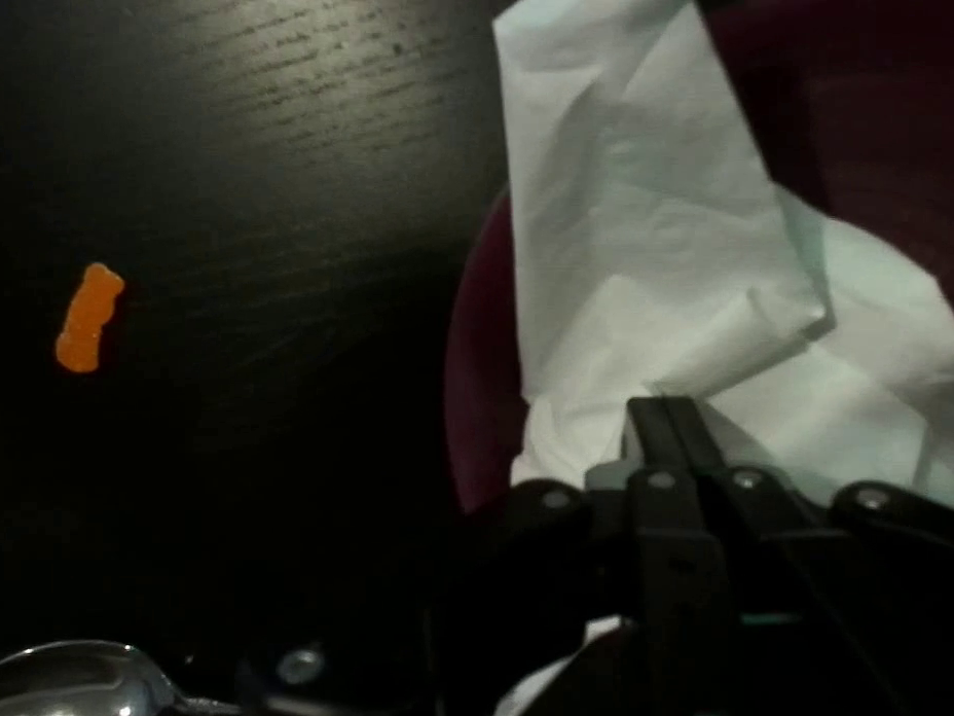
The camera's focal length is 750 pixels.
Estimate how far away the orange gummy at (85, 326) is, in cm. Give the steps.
Physical size ≈ 3.6 cm
Endpoints: (70, 373), (106, 265)
Apparent size = √((106 - 70)² + (373 - 265)²) = 114 px
Distance = focal length × physical size / apparent size = 750 × 3.6 / 114 = 23.7 cm
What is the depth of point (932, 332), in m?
0.162
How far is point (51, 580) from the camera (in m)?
0.245
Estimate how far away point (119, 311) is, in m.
0.221
